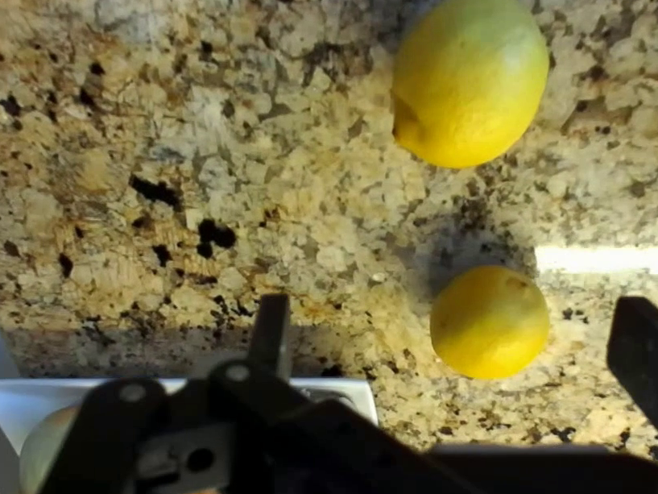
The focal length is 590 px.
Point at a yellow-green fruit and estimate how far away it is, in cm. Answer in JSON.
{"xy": [473, 63], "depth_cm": 21.6}
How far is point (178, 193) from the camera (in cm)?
33.1
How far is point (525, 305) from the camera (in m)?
0.286
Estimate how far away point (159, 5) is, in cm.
27.8
